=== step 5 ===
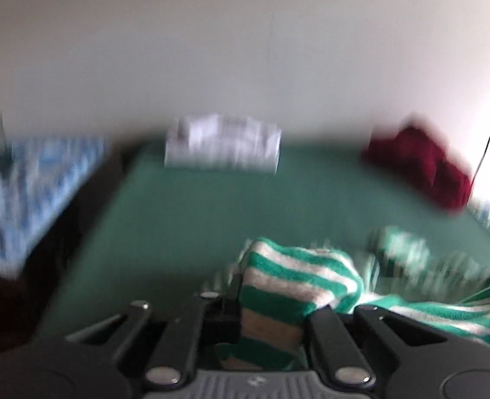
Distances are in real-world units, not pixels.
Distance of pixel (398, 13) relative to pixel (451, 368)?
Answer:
0.871 m
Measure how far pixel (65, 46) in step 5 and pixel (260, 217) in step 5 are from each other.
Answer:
Best guess: 0.683 m.
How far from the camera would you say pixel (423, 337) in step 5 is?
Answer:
That's 0.072 m.
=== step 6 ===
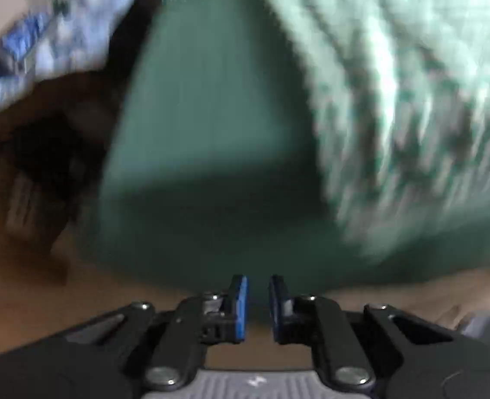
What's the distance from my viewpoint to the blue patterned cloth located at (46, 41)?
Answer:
Around 0.483 m.
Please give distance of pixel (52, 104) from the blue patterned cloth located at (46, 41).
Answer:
I'd say 0.145 m.
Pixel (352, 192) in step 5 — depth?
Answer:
Somewhere near 0.634 m.
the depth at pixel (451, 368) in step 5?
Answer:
0.053 m.
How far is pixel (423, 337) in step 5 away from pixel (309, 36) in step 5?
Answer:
They're about 0.777 m apart.
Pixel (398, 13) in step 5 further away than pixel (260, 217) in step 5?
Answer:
yes
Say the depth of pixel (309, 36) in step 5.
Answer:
Its depth is about 0.705 m.
